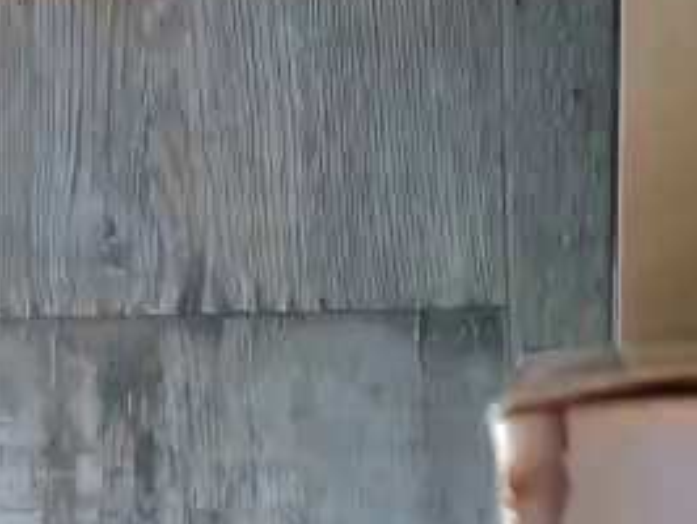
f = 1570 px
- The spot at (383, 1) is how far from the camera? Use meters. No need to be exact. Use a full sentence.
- The z-distance from the camera to the spot at (383, 1) is 0.40 meters.
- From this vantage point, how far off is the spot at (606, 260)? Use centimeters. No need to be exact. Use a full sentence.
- Measured from the camera, the spot at (606, 260) is 39 centimeters away.
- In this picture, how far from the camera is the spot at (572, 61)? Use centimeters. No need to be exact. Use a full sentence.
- The z-distance from the camera to the spot at (572, 61) is 40 centimeters.
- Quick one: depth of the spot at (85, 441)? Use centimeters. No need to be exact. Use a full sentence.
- The distance between the lens and the spot at (85, 441) is 41 centimeters.
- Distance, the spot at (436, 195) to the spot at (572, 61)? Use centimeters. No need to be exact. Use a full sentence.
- The distance from the spot at (436, 195) to the spot at (572, 61) is 5 centimeters.
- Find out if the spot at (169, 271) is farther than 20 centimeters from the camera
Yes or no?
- Yes.
